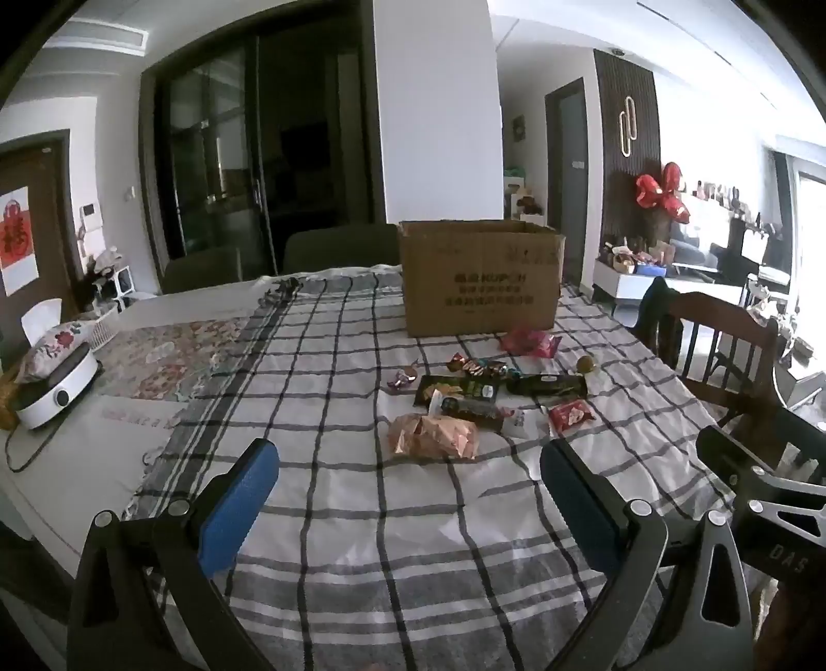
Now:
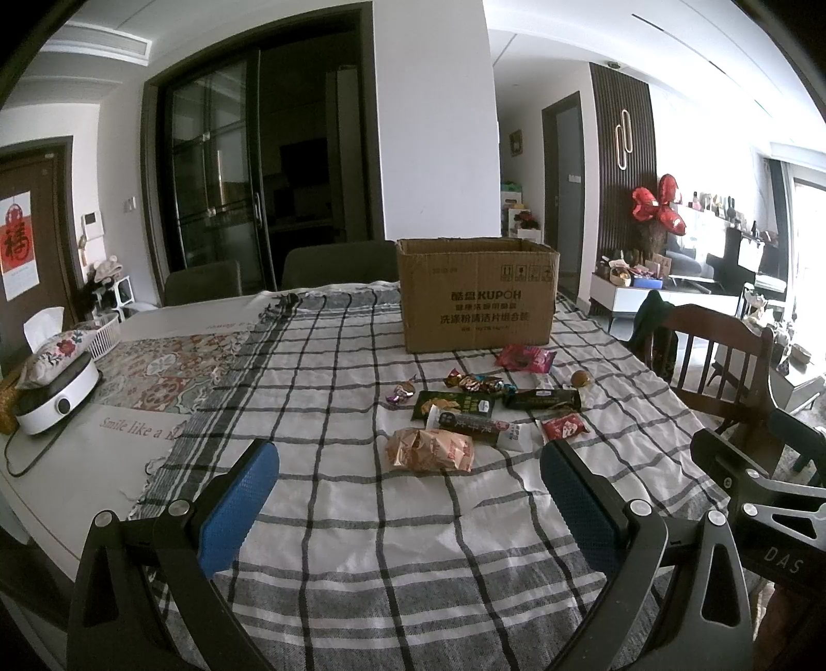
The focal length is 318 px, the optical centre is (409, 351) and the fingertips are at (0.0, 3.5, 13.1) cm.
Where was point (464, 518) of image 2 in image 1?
[468, 508]
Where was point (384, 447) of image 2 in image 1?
[385, 433]
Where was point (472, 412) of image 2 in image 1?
[476, 398]
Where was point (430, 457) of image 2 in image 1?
[433, 444]
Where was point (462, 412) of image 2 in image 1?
[465, 397]
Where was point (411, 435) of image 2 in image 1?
[413, 421]
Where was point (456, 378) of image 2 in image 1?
[459, 362]
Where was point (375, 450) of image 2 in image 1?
[376, 436]
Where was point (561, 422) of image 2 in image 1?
[568, 408]
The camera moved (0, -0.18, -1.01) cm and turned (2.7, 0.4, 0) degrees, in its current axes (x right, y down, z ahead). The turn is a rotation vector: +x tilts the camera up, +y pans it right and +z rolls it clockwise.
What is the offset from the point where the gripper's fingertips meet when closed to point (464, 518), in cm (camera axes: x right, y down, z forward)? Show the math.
Match in image 1: (468, 508)
Lens distortion: too large to triangulate
Estimated depth ≈ 22.0 cm
Right of the camera ≈ 4.3 cm
Down from the camera ≈ 13.0 cm
Offset = (right, down, depth) - fingertips = (4.3, 13.0, 22.0) - (0.0, 3.5, 13.1) = (4.3, 9.5, 8.9) cm
Between the fingers? no
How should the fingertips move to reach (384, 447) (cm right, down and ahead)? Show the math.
Match in image 1: (385, 433)
Lens distortion: small
With the camera's turn undone = (385, 433) rotated by (-2.7, -0.4, 0) degrees = (382, 449)
Parallax in x = 382 - 384 = -2 px, too small to triangulate
Estimated depth ≈ 30.1 cm
Right of the camera ≈ -2.5 cm
Down from the camera ≈ 9.4 cm
Offset = (right, down, depth) - fingertips = (-2.5, 9.4, 30.1) - (0.0, 3.5, 13.1) = (-2.5, 5.9, 17.0) cm
Between the fingers? no
